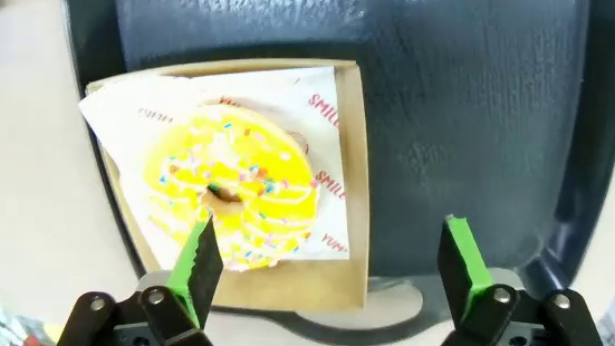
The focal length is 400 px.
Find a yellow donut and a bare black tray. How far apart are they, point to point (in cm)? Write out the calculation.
Yellow donut: pixel (237, 188), depth ≈ 18.1 cm
Bare black tray: pixel (410, 8), depth ≈ 18.3 cm
Offset across the image ≈ 11.6 cm
Depth offset = 18.3 - 18.1 = 0.2 cm
Straight-line distance = √(offset across the image² + depth offset²) = √(11.6² + 0.2²) = 11.6 cm
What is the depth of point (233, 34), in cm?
19.2
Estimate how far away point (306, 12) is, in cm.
18.6
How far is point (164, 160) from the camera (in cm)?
17.6
